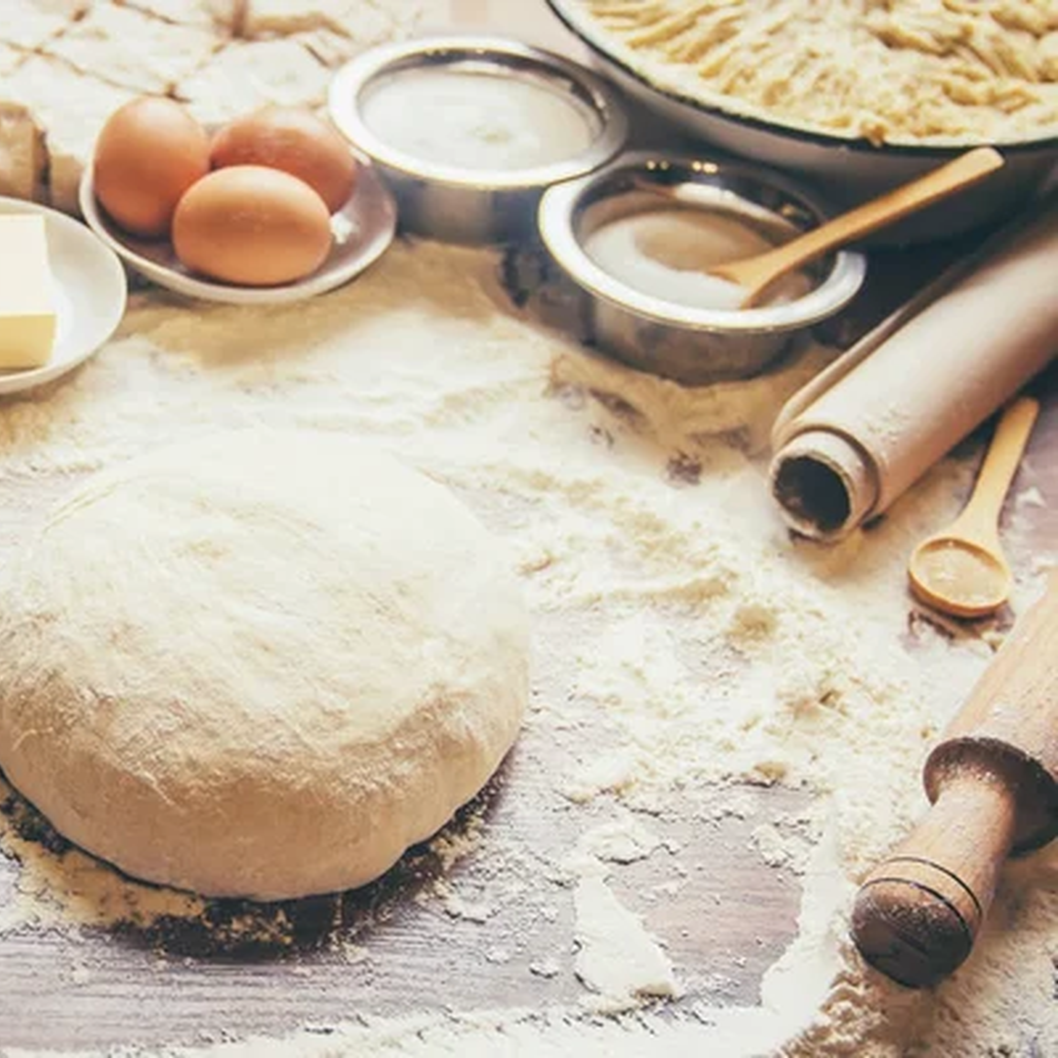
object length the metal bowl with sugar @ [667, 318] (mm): 119
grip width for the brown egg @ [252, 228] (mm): 44
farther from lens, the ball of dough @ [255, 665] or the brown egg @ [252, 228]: brown egg
